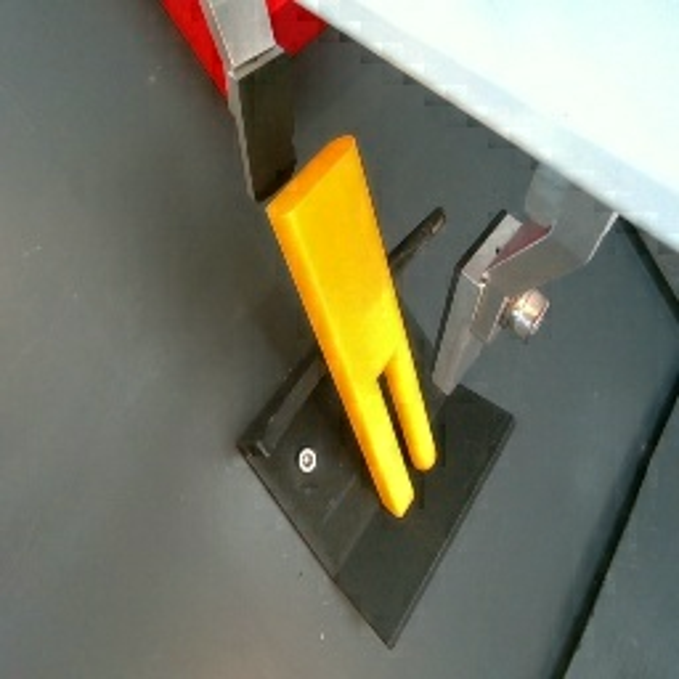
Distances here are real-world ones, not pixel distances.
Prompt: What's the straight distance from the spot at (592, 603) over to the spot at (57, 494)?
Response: The distance is about 33.7 cm.

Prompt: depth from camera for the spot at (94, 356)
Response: I'd estimate 20.7 cm.

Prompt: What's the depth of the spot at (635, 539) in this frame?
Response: Estimated at 28.8 cm.

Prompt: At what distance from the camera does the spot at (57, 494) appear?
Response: 19.4 cm.

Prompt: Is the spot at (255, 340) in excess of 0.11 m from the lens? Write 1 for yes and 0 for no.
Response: 1

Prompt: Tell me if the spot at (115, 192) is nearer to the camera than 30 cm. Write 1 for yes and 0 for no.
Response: 1

